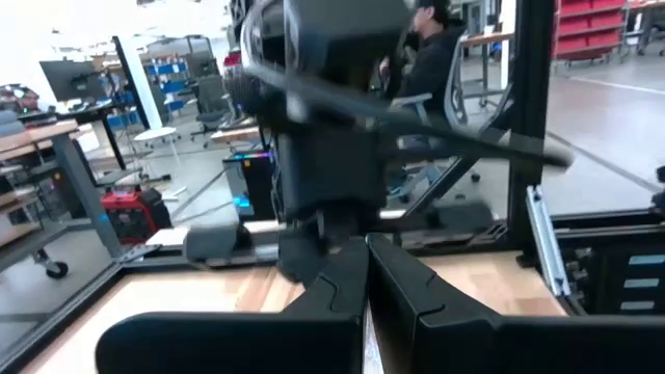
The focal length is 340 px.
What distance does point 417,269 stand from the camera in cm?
7.6

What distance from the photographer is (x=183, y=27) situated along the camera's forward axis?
4.211m

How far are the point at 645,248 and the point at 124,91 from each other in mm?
5063

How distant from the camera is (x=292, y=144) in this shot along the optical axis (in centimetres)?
18.6

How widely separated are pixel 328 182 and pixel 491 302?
1.231 ft

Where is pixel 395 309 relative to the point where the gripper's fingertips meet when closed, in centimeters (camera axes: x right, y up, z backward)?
(0.3, -0.8, 3.4)

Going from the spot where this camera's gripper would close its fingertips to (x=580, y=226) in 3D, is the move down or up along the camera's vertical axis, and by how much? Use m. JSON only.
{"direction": "down", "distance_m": 0.043}

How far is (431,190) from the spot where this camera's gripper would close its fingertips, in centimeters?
44.6

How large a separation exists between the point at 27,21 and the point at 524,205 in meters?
5.321

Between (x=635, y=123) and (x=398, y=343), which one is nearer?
(x=398, y=343)

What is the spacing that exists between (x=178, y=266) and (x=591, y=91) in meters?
5.709

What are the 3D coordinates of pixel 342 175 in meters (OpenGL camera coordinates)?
(0.004, 0.008, -0.184)

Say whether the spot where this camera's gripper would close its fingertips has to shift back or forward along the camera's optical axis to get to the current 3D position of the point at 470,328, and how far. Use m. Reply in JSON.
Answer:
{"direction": "back", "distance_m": 0.067}

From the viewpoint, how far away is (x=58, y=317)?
0.544 metres

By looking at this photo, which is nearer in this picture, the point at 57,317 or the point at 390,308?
the point at 390,308

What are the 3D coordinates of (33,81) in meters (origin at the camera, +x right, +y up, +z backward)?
(-3.418, 1.229, -3.780)

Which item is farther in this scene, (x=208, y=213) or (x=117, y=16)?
(x=117, y=16)

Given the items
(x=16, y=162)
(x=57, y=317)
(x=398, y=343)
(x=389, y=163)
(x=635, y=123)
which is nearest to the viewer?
(x=398, y=343)

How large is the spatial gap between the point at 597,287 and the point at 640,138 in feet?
11.211

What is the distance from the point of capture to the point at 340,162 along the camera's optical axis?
0.603 ft

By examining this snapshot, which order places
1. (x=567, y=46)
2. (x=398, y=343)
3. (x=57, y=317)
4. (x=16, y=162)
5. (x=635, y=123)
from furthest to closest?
(x=567, y=46) > (x=635, y=123) > (x=16, y=162) > (x=57, y=317) > (x=398, y=343)

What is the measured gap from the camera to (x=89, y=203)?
2133mm

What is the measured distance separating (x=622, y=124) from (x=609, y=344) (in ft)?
14.845

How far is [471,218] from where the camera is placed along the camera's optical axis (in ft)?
0.632

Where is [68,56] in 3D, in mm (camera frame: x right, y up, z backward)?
(-3209, 1603, -4002)

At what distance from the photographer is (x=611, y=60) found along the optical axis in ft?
16.049

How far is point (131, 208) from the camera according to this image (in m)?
2.556
